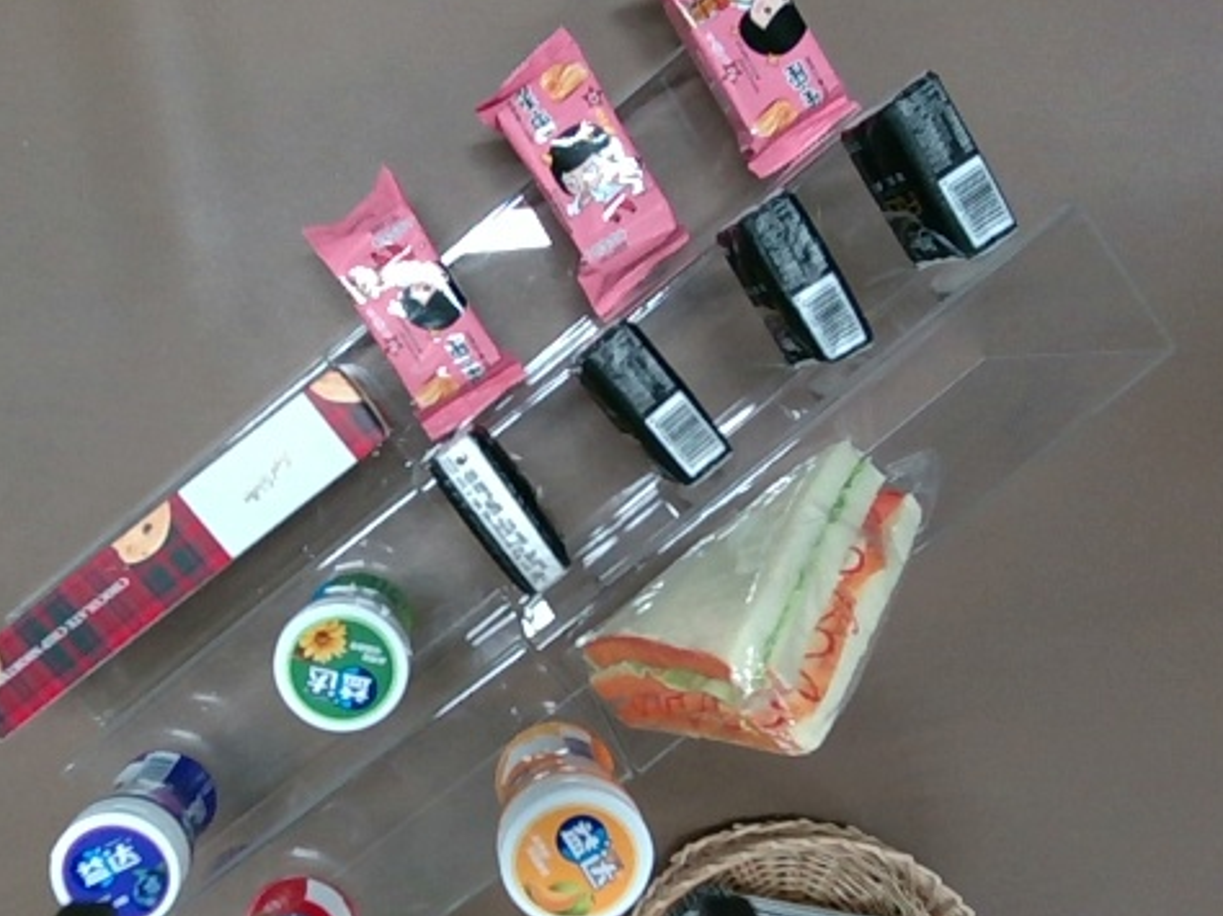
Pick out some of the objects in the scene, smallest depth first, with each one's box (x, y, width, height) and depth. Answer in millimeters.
wrapped sandwich: [583, 441, 338, 312], 328 mm
black snack packet: [844, 72, 173, 194], 403 mm
black snack packet: [717, 191, 155, 173], 407 mm
black snack packet: [578, 323, 152, 160], 414 mm
black snack packet: [428, 428, 142, 168], 421 mm
pink snack packet: [477, 28, 212, 289], 468 mm
pink snack packet: [304, 168, 220, 271], 488 mm

